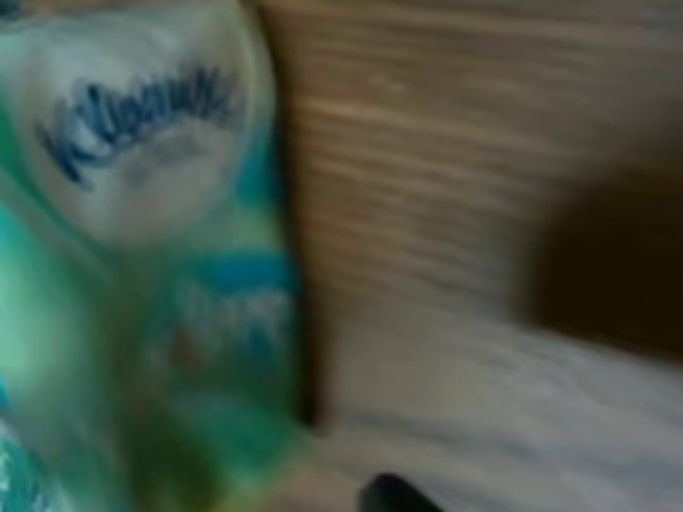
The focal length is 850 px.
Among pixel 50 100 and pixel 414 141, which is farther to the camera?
pixel 414 141

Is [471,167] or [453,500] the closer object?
[471,167]

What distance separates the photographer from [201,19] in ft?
0.352

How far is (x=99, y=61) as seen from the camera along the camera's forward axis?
0.093 m

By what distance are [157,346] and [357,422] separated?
43mm

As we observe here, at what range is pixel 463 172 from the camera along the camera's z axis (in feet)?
0.369

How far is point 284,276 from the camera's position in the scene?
124 mm

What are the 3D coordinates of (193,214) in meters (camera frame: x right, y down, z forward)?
(-0.019, -0.005, 0.105)

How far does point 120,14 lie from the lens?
101 mm

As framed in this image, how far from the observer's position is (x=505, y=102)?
0.351ft

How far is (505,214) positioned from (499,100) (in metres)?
0.014

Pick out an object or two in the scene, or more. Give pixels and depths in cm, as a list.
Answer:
- Kleenex tissue pack [123, 302]: 9.7 cm

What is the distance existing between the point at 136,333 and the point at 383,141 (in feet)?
0.137

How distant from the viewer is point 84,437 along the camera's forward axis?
96mm

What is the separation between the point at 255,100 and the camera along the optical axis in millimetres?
114

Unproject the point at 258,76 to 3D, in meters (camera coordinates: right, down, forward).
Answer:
(-0.011, -0.024, 0.114)

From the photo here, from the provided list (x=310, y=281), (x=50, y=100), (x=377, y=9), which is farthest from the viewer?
(x=310, y=281)

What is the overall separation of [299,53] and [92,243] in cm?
4.2
